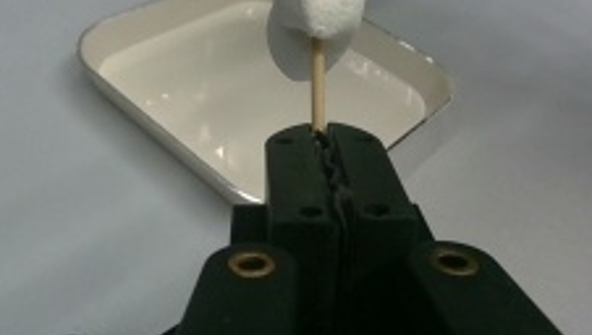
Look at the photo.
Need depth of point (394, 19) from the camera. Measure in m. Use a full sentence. The estimated depth of point (394, 19) from the camera is 0.373 m.
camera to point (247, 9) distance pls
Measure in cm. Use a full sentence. Point (247, 9) lies at roughly 34.6 cm from the camera.
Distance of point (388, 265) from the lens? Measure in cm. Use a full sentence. Point (388, 265) sits 8.0 cm from the camera.
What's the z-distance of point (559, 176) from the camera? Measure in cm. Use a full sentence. Point (559, 176) appears at a camera distance of 29.5 cm.
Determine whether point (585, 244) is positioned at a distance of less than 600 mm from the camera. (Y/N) Y
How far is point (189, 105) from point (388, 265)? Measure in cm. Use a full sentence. Point (189, 105) and point (388, 265) sit about 21.1 cm from each other.
